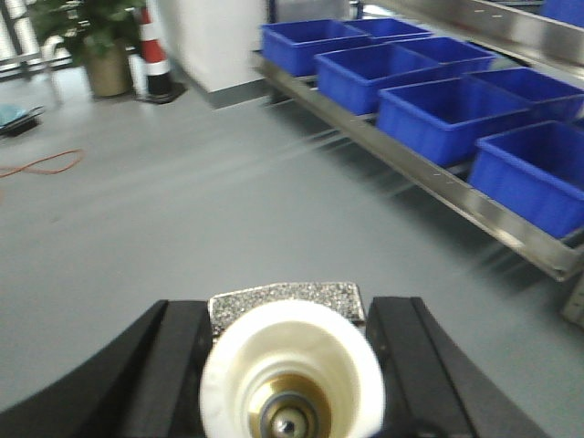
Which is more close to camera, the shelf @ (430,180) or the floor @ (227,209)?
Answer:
Going with the shelf.
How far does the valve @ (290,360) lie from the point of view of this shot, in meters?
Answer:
That's 0.294 m.
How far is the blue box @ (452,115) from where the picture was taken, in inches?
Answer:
Close to 77.4 in.
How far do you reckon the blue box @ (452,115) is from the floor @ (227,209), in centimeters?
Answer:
My estimate is 106.0 cm.
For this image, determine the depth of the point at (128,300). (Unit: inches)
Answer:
It's roughly 62.2 in from the lens.
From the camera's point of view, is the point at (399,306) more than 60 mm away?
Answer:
yes
